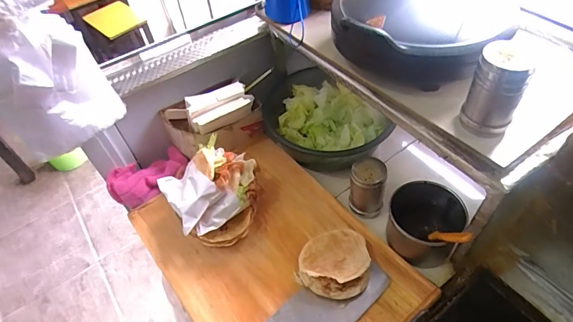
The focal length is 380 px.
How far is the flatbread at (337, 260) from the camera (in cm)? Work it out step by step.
Endpoints: (297, 263), (371, 263)
Actual span ≈ 11.8 cm
Apparent span = 371 - 297 = 74 px
Distance = focal length × actual span / apparent span = 380 × 11.8 / 74 = 60.6 cm
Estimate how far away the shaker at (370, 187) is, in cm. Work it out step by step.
Endpoints: (371, 157), (363, 217)
Actual span ≈ 11.0 cm
Apparent span = √((371 - 363)² + (217 - 157)²) = 61 px
Distance = focal length × actual span / apparent span = 380 × 11.0 / 61 = 68.5 cm
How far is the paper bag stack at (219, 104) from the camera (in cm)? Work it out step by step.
Endpoints: (187, 118), (254, 97)
Actual span ≈ 13.6 cm
Apparent span = √((254 - 187)² + (118 - 97)²) = 70 px
Distance = focal length × actual span / apparent span = 380 × 13.6 / 70 = 73.8 cm
